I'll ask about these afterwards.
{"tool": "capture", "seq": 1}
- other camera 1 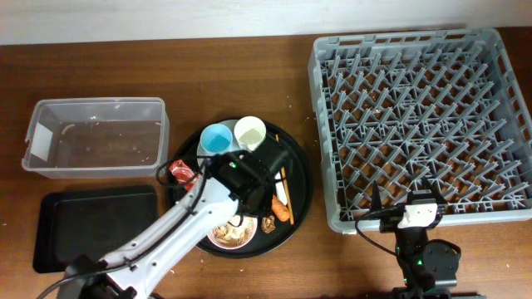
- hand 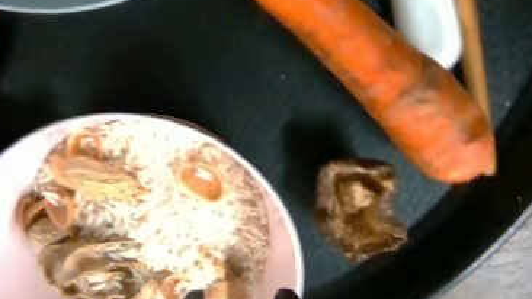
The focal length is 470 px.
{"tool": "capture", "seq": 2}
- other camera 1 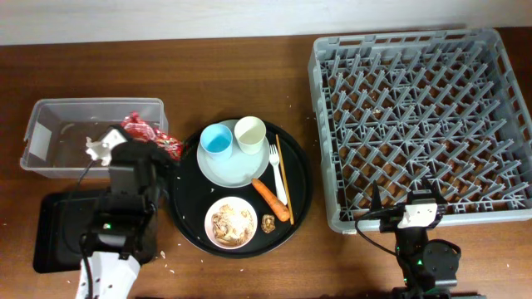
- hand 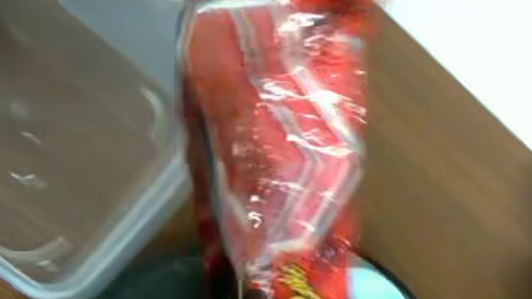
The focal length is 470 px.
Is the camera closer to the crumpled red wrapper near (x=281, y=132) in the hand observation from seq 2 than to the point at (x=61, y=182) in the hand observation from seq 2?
Yes
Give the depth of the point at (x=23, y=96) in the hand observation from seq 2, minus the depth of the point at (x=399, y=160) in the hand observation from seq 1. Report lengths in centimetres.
9.4 centimeters
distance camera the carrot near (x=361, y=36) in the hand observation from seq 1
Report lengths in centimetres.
Approx. 15.6 centimeters
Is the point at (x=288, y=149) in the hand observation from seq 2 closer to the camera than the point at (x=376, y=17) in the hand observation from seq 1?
Yes
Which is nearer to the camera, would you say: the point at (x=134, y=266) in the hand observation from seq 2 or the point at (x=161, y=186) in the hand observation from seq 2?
The point at (x=161, y=186) in the hand observation from seq 2
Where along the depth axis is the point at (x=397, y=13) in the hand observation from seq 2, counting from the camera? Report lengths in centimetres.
Approx. 52.7 centimeters
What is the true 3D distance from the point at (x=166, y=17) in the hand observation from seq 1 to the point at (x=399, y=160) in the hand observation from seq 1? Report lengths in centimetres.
Approx. 11.3 centimeters
